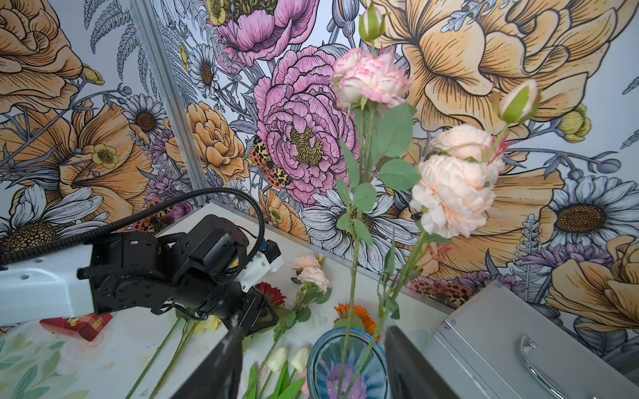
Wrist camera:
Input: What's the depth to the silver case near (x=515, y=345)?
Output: 33.9 cm
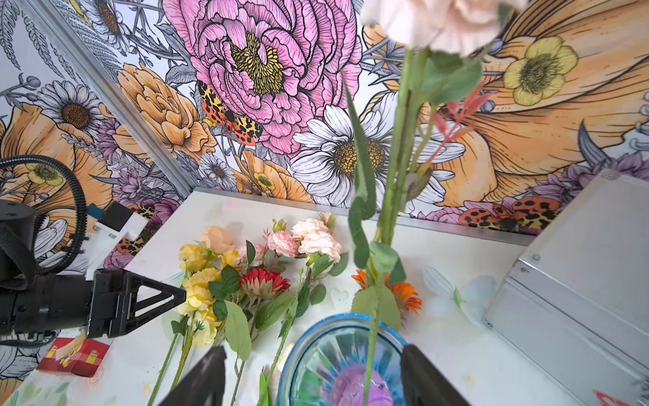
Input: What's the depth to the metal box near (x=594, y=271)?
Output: 22.3 cm
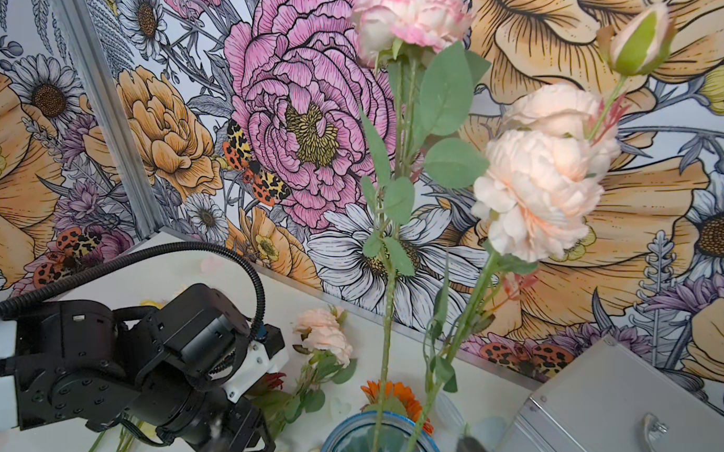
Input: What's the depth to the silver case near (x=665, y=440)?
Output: 34.5 cm
